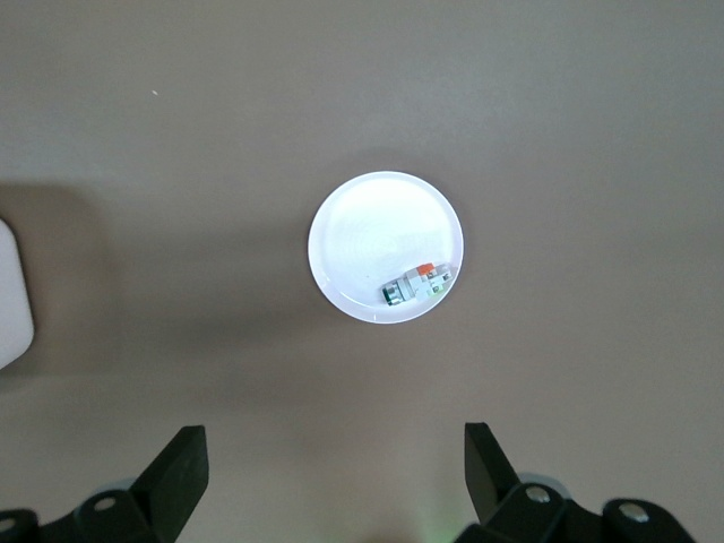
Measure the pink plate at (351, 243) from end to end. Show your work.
True size ≈ 18.5 cm
Edge pixels: (308, 247), (463, 247)
Size in pixels = 463 - 308 = 155 px
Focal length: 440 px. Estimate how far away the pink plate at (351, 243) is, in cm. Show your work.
Distance = focal length · true size / size in pixels = 440 · 18.5 / 155 = 52.5 cm
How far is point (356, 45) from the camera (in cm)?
48.0
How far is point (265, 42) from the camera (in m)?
0.480
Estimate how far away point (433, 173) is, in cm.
51.4
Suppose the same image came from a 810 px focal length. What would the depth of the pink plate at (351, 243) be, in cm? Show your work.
Distance = focal length · true size / size in pixels = 810 · 18.5 / 155 = 96.7 cm
